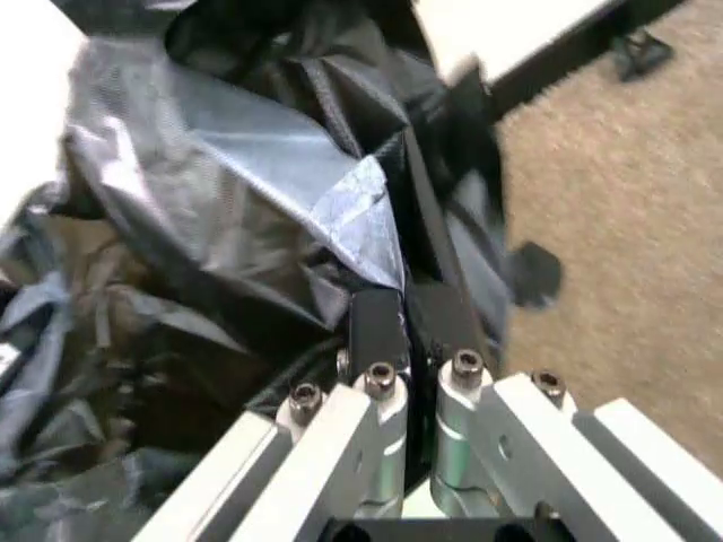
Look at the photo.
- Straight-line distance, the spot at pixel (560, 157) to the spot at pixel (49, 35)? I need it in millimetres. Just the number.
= 588
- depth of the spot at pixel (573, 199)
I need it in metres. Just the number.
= 0.418
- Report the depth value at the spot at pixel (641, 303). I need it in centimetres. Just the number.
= 34.5
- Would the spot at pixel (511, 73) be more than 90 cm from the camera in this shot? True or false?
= False
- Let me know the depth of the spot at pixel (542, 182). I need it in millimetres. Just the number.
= 445
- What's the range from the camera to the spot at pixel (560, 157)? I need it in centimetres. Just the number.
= 44.4
